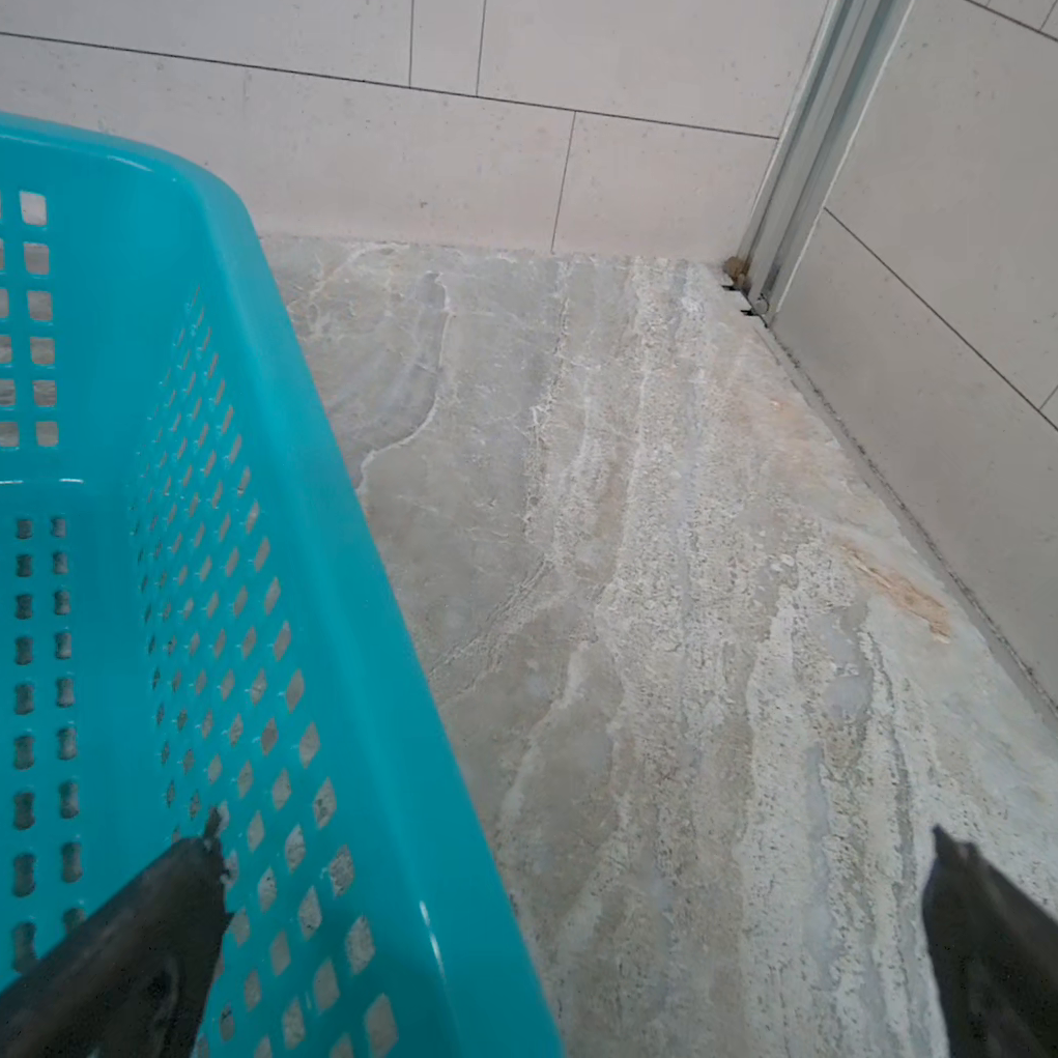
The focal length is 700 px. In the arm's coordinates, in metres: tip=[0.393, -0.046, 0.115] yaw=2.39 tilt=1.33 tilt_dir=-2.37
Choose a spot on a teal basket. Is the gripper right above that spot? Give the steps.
Teal basket: at (4, 606)
Spot straight below the gripper: (504, 1051)
Offset right in the image ≈ -0.156 m
Offset up in the image ≈ 0.088 m
Image right, in the arm's axes = (cos(yaw), sin(yaw)) = (cos(2.39), sin(2.39)) = (-0.731, 0.683)
Image up, in the arm's axes = (-sin(yaw), cos(yaw)) = (-0.683, -0.731)
Move = offset right × image right + offset up × image up = -0.156 × (-0.731, 0.683) + 0.088 × (-0.683, -0.731) = (0.054, -0.171) m
New position = tip + move = (0.393, -0.046) + (0.054, -0.171) = (0.447, -0.217) m
Length of the move = √(0.054² + (-0.171)²) = 0.179 m
Lined up (within 0.02 m)? 0.179 ≥ 0.02, so no
